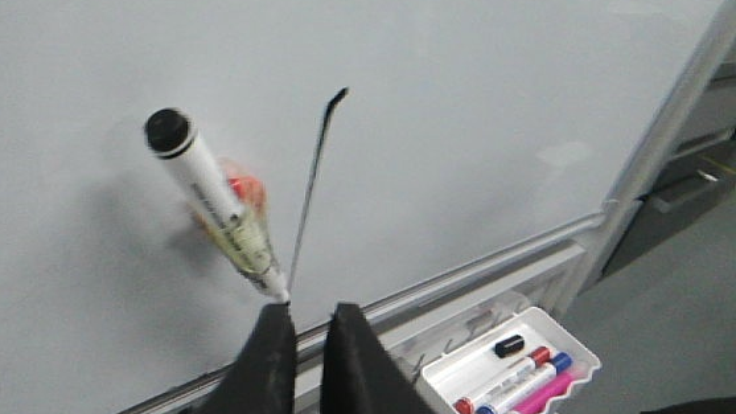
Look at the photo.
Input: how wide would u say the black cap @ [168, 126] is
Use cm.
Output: Looks like 1.4 centimetres.
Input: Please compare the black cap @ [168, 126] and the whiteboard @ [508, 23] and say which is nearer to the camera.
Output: Should be the black cap.
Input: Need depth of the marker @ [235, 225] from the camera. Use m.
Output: 0.239 metres.
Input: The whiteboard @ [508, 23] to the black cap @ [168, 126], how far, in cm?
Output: Best guess: 20.3 centimetres.
